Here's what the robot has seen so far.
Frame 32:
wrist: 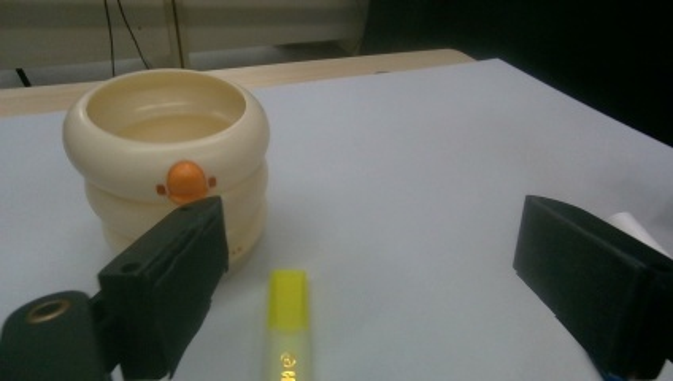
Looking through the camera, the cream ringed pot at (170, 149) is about 15.6 cm away.
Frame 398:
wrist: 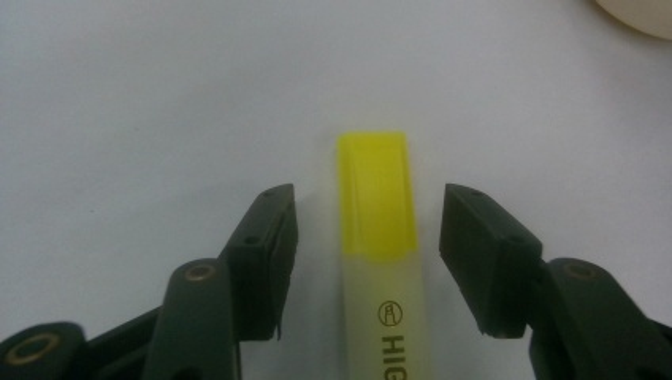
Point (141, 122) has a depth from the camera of 12.0 cm.
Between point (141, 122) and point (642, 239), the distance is 18.9 cm.
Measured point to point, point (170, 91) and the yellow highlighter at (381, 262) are 9.5 cm apart.
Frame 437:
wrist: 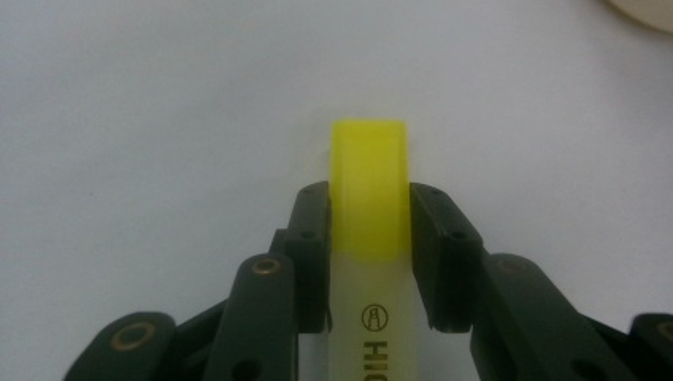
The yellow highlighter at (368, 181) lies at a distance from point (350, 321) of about 3.4 cm.
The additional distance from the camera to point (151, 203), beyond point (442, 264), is 4.3 cm.
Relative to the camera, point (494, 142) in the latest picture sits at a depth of 13.0 cm.
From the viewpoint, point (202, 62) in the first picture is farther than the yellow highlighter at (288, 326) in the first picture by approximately 160.2 cm.
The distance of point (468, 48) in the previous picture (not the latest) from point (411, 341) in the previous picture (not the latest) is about 11.3 cm.
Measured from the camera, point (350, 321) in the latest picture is 8.2 cm away.
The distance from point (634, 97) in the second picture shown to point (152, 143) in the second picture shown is 19.0 cm.
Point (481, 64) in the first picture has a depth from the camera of 61.3 cm.
